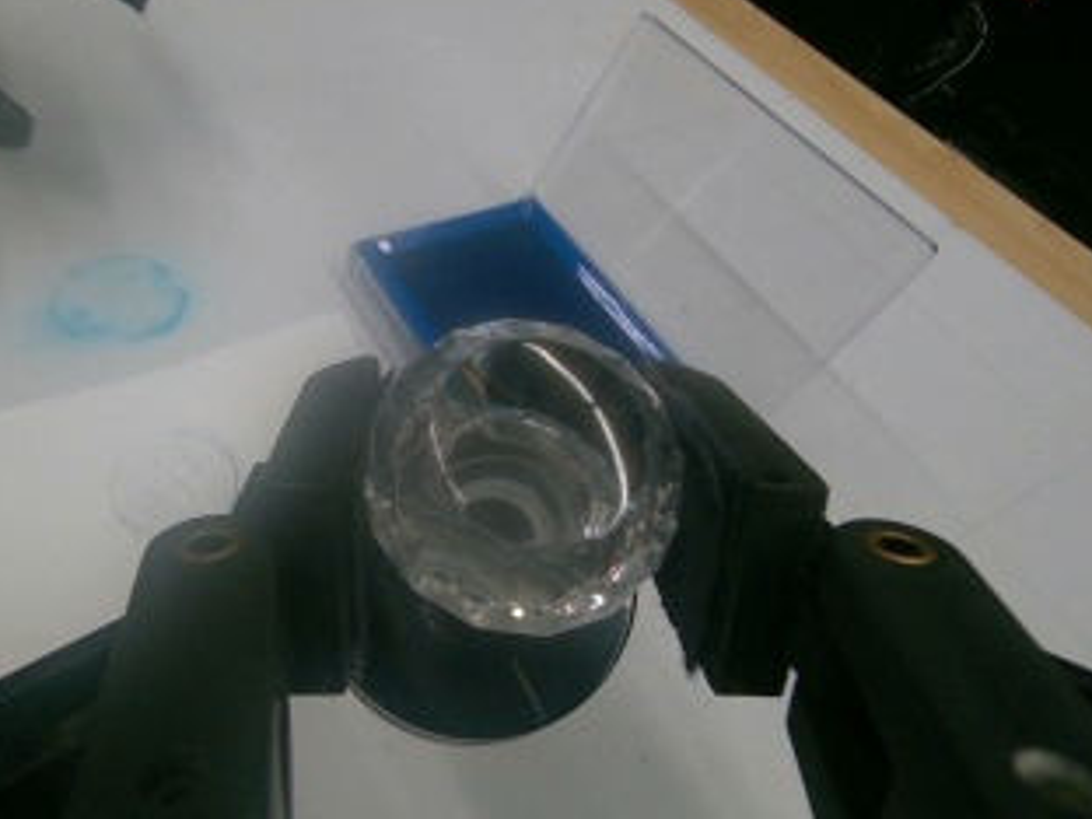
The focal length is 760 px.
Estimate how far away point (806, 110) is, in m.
0.439
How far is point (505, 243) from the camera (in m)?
0.309
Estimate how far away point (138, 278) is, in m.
0.289
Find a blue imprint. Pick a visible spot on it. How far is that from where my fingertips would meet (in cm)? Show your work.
Where the fingertips would meet: at (506, 457), depth ≈ 11.2 cm
Blue imprint: at (120, 302), depth ≈ 28.0 cm
Forward = object depth - fingertip depth = 28.0 - 11.2 = 16.8 cm
Right of the fingertips ≈ -12.9 cm
Down from the fingertips ≈ -4.5 cm
Total distance = √(forward² + right² + down²) = √(16.8² + (-12.9)² + (-4.5)²) = 21.7 cm
